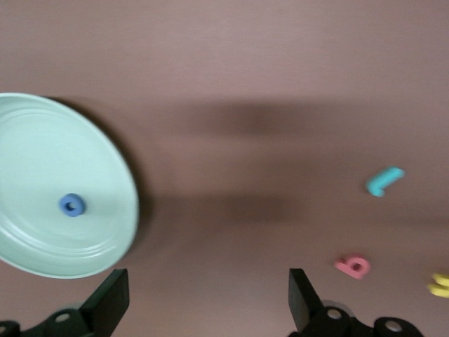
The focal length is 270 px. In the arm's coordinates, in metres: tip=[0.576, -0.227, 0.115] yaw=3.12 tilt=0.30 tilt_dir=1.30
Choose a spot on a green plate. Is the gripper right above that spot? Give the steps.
Green plate: pixel (106, 169)
Where the gripper would land: (225, 188)
Gap right in the picture ~ -0.118 m
Gap up in the picture ~ 0.021 m
Picture right, in the arm's axes = (cos(yaw), sin(yaw)) = (cos(3.12), sin(3.12)) = (-1.000, 0.022)
Picture up, in the arm's axes = (-sin(yaw), cos(yaw)) = (-0.022, -1.000)
Move = gap right * picture right + gap up * picture up = -0.118 * (-1.000, 0.022) + 0.021 * (-0.022, -1.000) = (0.118, -0.024) m
Target = tip + move = (0.576, -0.227) + (0.118, -0.024) = (0.694, -0.251) m
Length of the move = sqrt(0.118**2 + (-0.024)**2) = 0.120 m
Lined up (within 0.02 m)? 0.120 >= 0.02, so no
